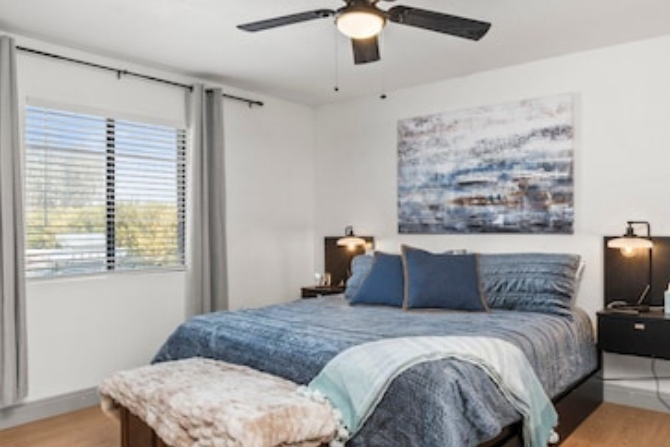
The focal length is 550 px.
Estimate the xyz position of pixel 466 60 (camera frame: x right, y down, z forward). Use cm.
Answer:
(97, -119, 401)

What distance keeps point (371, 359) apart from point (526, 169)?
2350mm

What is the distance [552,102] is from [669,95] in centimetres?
75

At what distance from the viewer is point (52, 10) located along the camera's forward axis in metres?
3.23

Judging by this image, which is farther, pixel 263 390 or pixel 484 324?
pixel 484 324

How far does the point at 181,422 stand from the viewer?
2339 millimetres

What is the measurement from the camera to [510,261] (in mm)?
3807

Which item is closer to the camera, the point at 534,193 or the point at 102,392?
the point at 102,392

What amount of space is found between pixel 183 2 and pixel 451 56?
1858 mm

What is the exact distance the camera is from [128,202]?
4239 mm

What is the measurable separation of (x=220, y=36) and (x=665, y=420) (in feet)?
12.2

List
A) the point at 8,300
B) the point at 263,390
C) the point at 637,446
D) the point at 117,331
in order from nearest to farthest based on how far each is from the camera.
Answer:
the point at 263,390
the point at 637,446
the point at 8,300
the point at 117,331

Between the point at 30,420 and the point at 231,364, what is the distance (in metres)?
1.67

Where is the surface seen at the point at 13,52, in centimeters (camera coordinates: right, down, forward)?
(-196, -105, 355)

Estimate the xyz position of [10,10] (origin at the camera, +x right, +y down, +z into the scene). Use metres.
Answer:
(-1.81, -1.19, 3.24)

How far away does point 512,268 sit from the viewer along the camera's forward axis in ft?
12.3

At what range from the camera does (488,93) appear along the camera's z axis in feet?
14.1

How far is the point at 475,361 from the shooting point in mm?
2357

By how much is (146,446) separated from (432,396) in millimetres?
1422

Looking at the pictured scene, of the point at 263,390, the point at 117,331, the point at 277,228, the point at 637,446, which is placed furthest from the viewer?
the point at 277,228

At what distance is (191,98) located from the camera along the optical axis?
456 centimetres

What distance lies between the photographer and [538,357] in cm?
280

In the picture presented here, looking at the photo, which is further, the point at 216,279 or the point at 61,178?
the point at 216,279
